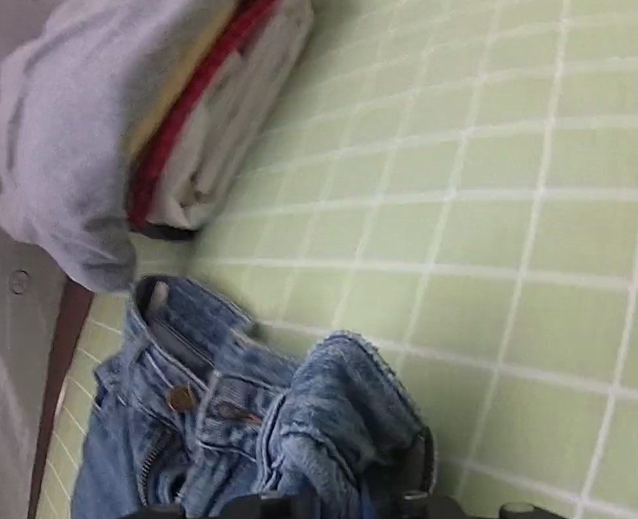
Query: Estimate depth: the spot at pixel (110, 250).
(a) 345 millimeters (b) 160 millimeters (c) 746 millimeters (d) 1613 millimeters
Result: a
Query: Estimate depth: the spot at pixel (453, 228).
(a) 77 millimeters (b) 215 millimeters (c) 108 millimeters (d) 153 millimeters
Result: b
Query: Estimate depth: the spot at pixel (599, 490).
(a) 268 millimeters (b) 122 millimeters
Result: b
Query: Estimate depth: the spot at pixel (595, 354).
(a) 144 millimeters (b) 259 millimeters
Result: a
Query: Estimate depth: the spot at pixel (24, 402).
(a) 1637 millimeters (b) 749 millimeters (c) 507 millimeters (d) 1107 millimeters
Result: c
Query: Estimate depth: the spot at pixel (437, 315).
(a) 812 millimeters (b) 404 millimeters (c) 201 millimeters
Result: c
